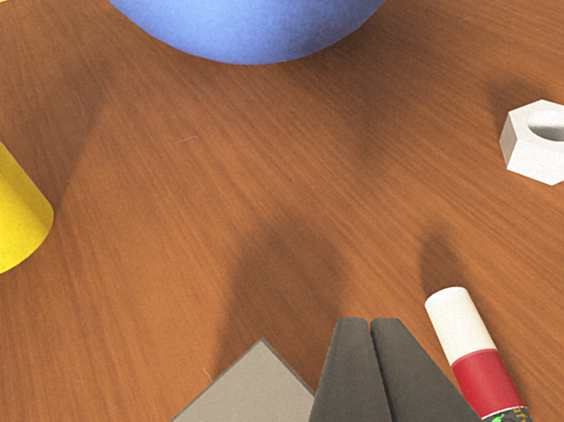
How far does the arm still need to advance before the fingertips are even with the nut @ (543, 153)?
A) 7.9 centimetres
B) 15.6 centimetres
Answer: A
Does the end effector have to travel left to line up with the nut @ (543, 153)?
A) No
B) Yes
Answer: A
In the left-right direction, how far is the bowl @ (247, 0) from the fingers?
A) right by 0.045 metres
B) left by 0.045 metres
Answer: B
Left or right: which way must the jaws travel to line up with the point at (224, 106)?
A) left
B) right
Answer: A
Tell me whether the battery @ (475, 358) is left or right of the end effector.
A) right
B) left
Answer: A
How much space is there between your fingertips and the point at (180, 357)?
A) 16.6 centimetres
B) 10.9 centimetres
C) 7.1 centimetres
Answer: C
